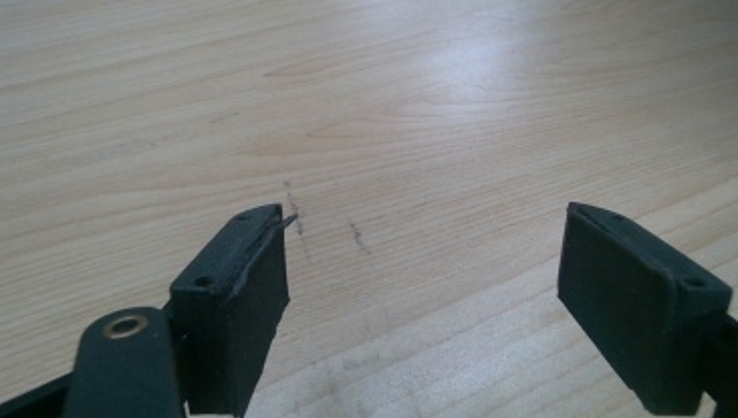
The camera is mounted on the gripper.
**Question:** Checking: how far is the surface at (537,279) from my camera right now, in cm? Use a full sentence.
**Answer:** The distance between the lens and the surface at (537,279) is 16.4 centimetres.

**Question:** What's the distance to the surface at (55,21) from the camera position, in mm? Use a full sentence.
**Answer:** The surface at (55,21) lies at roughly 282 millimetres from the camera.

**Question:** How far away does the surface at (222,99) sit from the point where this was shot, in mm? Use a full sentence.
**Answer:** The surface at (222,99) is at a depth of 231 millimetres.

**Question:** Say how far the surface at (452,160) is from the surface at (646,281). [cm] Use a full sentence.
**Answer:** The surface at (646,281) lies at a distance from the surface at (452,160) of about 13.5 centimetres.

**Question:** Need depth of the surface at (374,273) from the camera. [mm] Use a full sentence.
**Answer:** From the lens, the surface at (374,273) is about 167 millimetres away.

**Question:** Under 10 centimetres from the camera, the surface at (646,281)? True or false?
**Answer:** true

